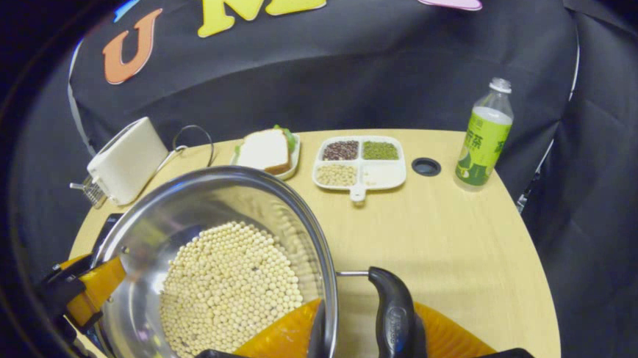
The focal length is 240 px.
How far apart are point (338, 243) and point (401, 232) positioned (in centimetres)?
9.1

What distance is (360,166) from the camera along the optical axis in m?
0.41

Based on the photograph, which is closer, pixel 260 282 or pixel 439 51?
pixel 260 282

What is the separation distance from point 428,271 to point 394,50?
560 mm

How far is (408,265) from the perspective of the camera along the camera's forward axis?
0.849 feet

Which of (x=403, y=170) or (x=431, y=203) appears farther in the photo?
(x=403, y=170)

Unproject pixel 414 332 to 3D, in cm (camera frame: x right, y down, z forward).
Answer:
(4.3, 8.3, 8.4)

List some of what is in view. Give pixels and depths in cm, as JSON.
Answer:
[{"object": "wooden table", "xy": [470, 250], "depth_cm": 25.3}, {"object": "pot", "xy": [182, 214], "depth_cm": 23.4}, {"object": "green bottle", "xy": [484, 136], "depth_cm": 26.6}]

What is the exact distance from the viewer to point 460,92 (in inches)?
20.76

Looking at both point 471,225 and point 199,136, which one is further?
point 199,136

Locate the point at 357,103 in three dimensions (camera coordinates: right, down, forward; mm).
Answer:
(97, -236, 613)

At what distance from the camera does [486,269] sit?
22.3cm

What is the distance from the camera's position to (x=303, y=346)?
0.08 m

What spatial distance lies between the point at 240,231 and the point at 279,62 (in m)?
0.52

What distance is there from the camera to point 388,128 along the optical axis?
25.62 inches

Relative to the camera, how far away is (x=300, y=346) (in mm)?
78

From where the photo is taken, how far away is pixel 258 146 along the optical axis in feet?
1.56

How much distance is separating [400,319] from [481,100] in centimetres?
32.3
